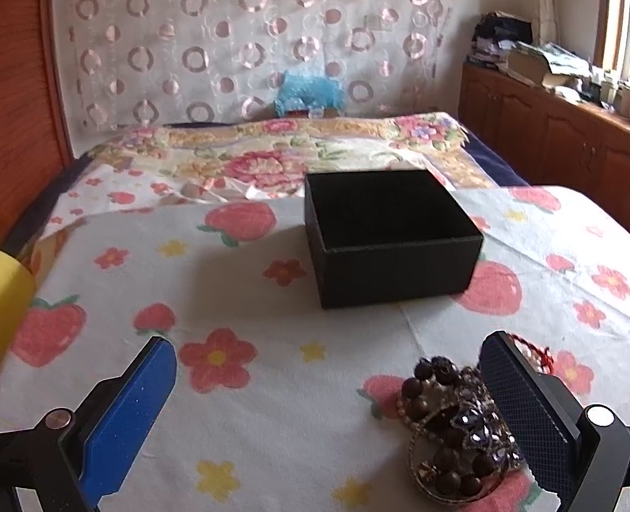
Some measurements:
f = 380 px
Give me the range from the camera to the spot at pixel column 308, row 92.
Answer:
1.990 metres
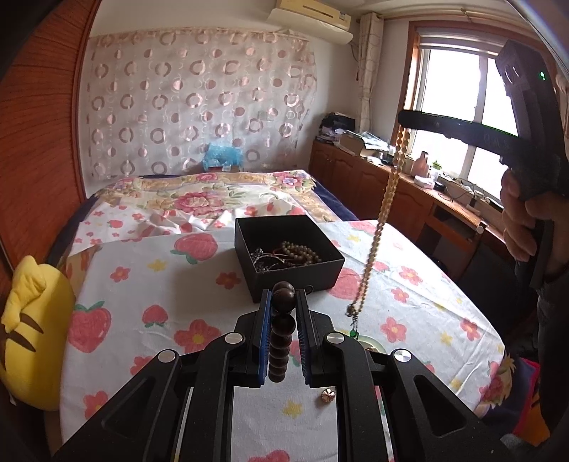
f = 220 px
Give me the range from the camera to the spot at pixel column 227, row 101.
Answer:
1.675 metres
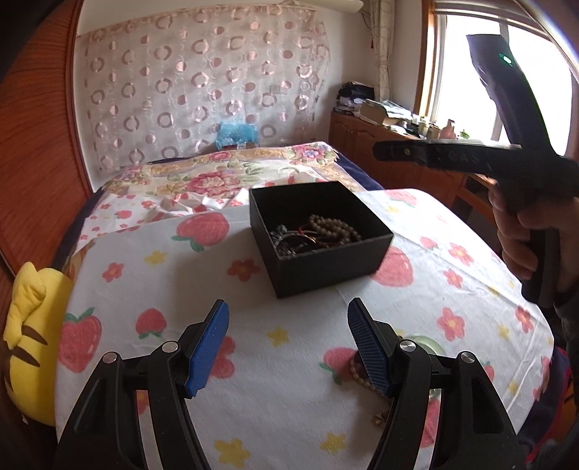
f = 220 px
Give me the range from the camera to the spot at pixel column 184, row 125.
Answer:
1.587 metres
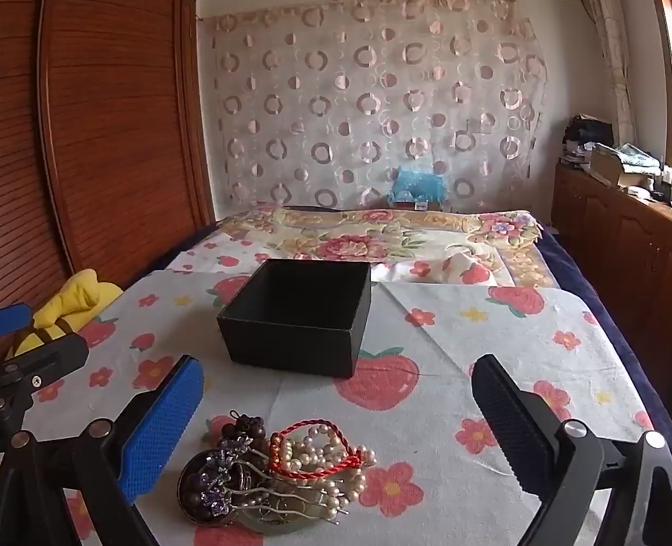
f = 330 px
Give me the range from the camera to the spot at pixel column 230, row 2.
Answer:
1.685 metres
